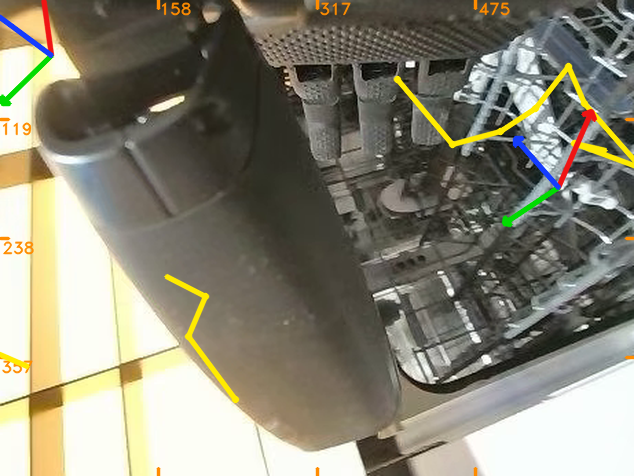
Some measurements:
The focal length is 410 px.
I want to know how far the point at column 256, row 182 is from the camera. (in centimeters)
5 cm.
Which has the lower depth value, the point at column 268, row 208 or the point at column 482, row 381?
The point at column 268, row 208.
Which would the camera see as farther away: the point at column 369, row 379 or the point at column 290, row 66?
The point at column 290, row 66.
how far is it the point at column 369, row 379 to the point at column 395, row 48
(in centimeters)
7 cm.
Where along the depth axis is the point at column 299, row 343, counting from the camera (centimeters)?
7 cm.
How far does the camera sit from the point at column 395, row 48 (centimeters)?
9 cm.
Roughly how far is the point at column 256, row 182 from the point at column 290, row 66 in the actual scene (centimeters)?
6 cm.
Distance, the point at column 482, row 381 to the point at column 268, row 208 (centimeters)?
29 cm.
